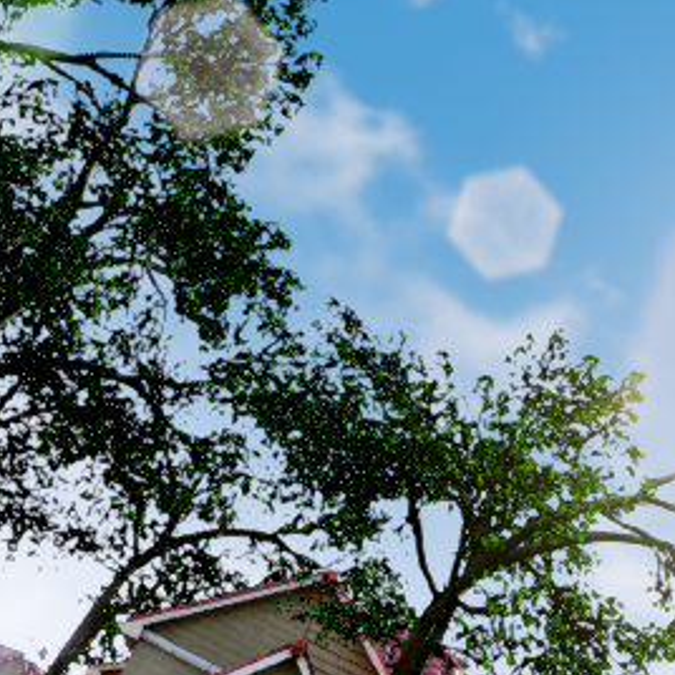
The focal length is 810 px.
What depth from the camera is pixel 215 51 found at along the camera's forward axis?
14733 mm

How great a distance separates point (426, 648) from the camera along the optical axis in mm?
14631

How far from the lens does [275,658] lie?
18.8 meters

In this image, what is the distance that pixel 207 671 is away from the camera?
23.6 m

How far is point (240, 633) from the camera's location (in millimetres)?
24150

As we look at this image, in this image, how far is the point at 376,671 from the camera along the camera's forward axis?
78.2 feet

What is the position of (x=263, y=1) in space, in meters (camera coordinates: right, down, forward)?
(-2.17, -9.90, 22.02)

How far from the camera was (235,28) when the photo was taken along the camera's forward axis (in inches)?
560

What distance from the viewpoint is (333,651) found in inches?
949

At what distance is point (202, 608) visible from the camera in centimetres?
2408
